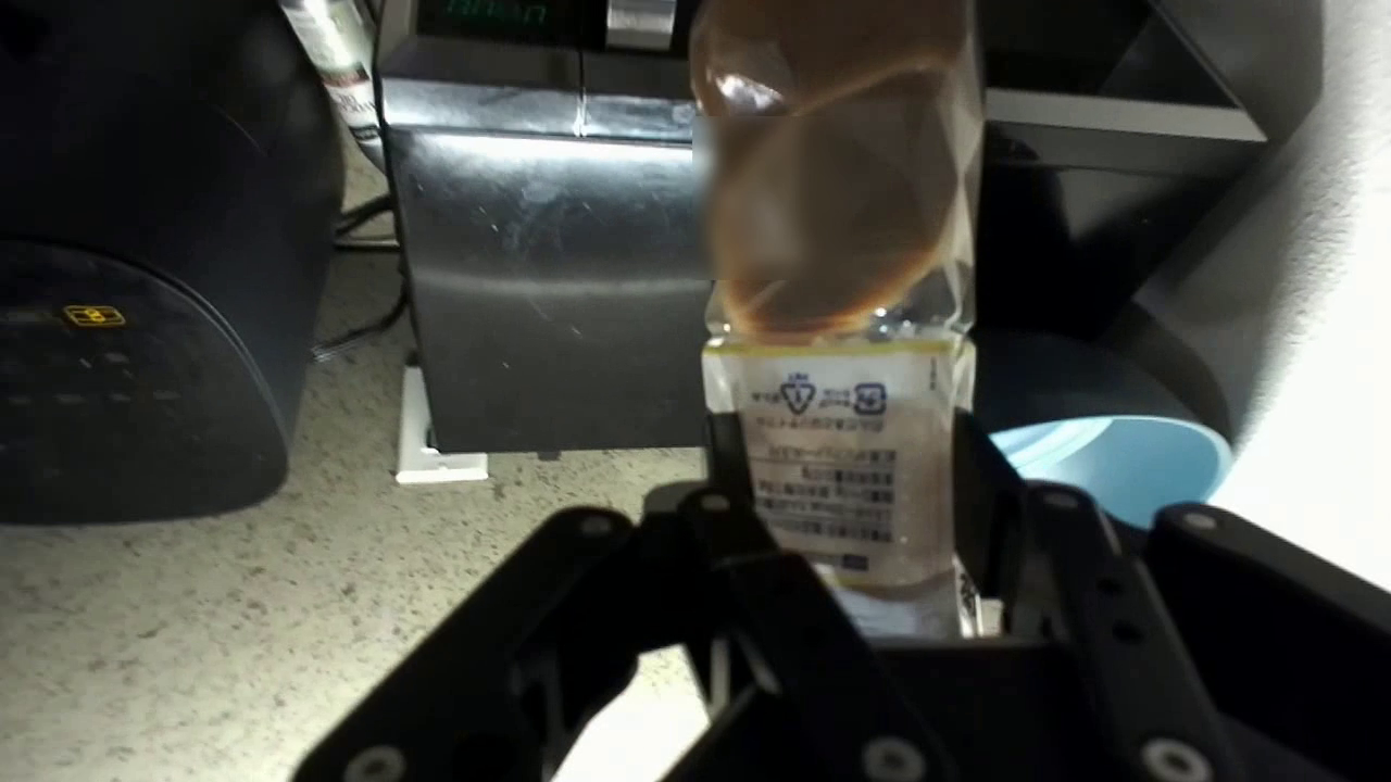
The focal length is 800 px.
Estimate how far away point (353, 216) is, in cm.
71.5
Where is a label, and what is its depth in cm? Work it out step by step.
Location: (848, 405)
Opposite edges: (832, 346), (836, 576)
Span in the image = √((836 - 832)² + (576 - 346)²) = 230 px
Real span ≈ 4.6 cm
Depth = focal length × real span / span in the image = 800 × 4.6 / 230 = 16.0 cm
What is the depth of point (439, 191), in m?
0.400
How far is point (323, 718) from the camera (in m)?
0.553
